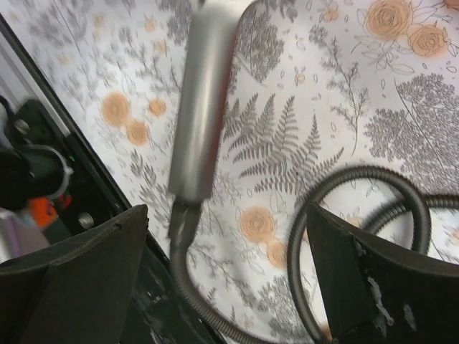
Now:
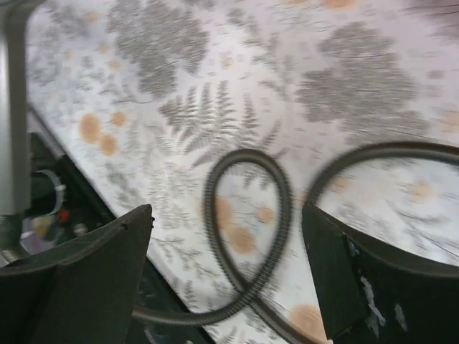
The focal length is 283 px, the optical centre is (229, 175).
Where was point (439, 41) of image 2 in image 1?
out of view
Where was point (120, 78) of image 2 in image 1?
[167, 63]
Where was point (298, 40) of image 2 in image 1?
[379, 76]
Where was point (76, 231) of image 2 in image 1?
[81, 220]
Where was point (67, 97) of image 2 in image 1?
[90, 68]
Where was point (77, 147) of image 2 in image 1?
[95, 128]
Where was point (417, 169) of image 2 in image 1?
out of view
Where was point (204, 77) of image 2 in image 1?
[270, 87]
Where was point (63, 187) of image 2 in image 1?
[70, 170]
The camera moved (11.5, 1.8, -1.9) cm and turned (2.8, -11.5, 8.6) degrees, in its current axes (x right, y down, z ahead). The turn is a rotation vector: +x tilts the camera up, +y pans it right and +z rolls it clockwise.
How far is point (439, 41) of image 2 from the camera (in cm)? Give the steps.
In image 1: out of view, so can't triangulate
Depth ≈ 21.4 cm
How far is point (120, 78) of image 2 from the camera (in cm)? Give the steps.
In image 1: (167, 63)
Lens distortion: small
With the camera's turn undone = (167, 63) rotated by (-2.8, 11.5, -8.6) degrees = (211, 87)
Disparity in x = 211 − 120 = 91 px
Pixels from centre = 211 − 229 = -18 px
Depth = (focal length × move right − pixels from centre × move ahead) ÷ disparity = (283 × 11.5 − (-18) × (-1.9)) ÷ 91 = (3254.5 − 34.2) ÷ 91 = 3220.3 ÷ 91 = 35.4 cm
